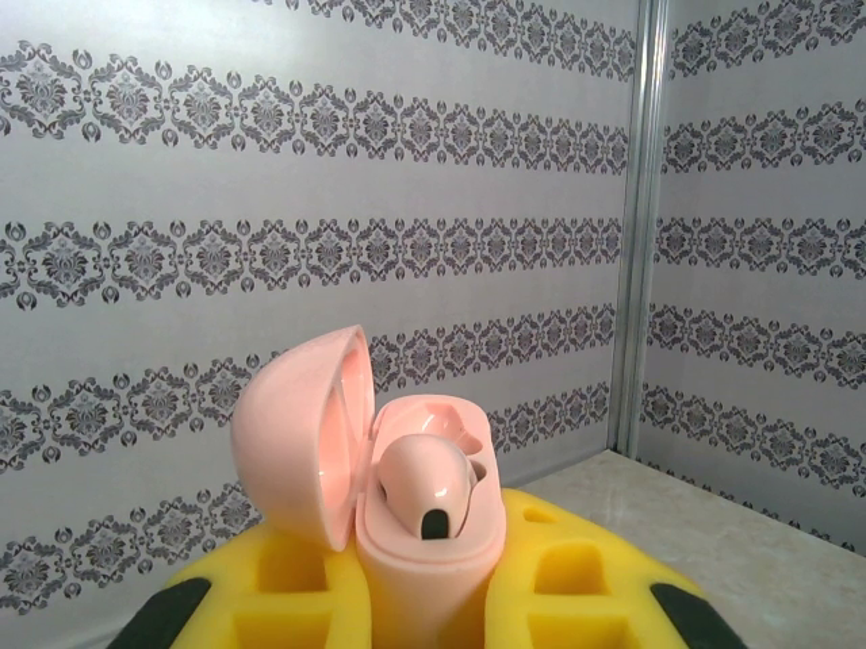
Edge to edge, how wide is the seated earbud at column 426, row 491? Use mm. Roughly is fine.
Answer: 14 millimetres
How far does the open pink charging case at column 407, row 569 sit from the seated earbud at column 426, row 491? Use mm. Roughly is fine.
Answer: 9 millimetres
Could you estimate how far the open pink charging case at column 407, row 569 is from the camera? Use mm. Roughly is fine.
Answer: 63 millimetres
